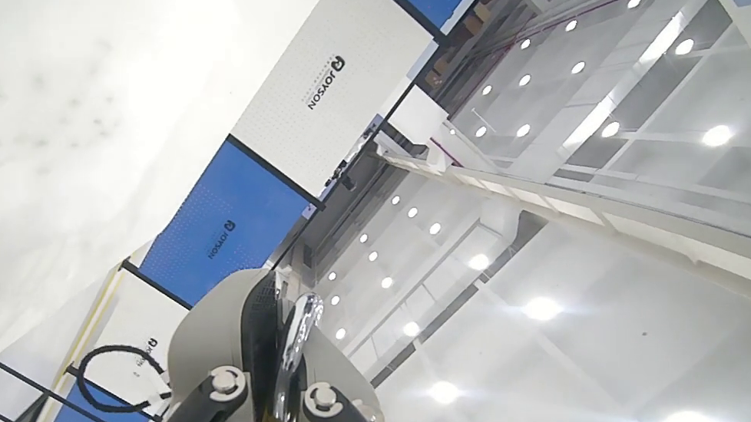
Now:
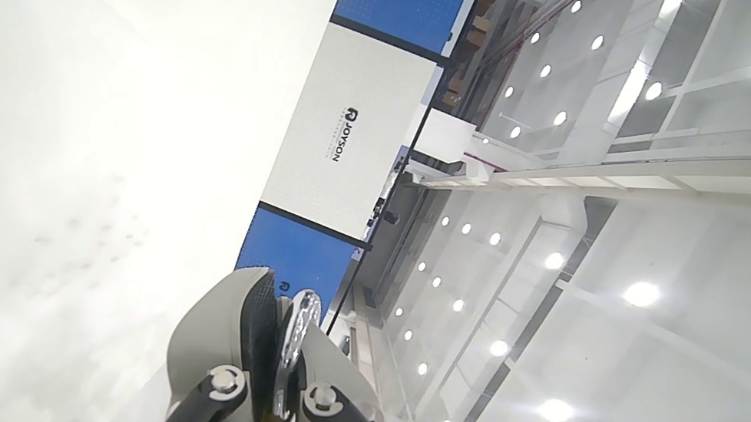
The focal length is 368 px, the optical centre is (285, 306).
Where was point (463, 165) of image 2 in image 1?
[426, 149]
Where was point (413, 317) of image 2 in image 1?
[343, 284]
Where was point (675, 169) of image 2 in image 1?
[605, 206]
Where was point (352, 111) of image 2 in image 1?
[340, 60]
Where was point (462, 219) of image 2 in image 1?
[411, 202]
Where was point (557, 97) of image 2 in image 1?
[527, 108]
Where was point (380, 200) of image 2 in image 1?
[343, 163]
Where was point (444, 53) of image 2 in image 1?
[443, 30]
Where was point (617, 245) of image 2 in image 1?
[534, 261]
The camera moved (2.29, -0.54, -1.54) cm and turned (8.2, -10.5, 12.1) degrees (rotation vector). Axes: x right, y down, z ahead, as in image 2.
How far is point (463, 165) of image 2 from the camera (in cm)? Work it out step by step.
Match in image 1: (426, 149)
Lens distortion: small
With the camera's turn undone = (426, 149) rotated by (-8.2, 10.5, -12.1) degrees = (466, 165)
Parallax in x = 466 - 463 = 3 px, too small to triangulate
Depth by eye: about 1071.4 cm
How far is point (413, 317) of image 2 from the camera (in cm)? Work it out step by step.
Match in image 1: (343, 284)
Lens distortion: small
With the camera's turn undone = (343, 284) rotated by (-8.2, 10.5, -12.1) degrees = (414, 317)
Parallax in x = 414 - 413 = 1 px, too small to triangulate
Depth by eye: about 1142.8 cm
